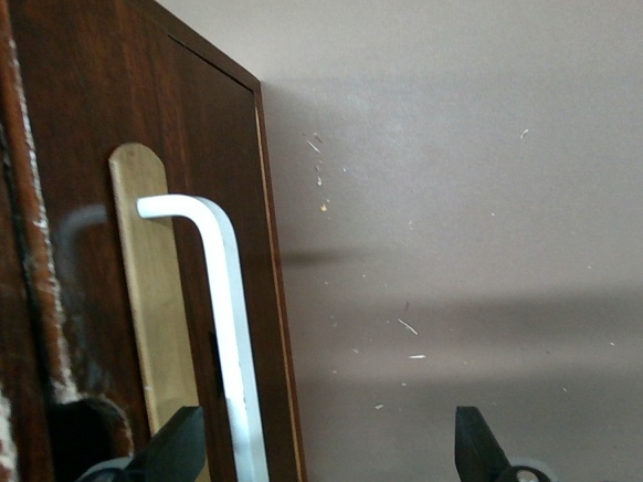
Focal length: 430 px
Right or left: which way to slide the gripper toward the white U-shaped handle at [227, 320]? left
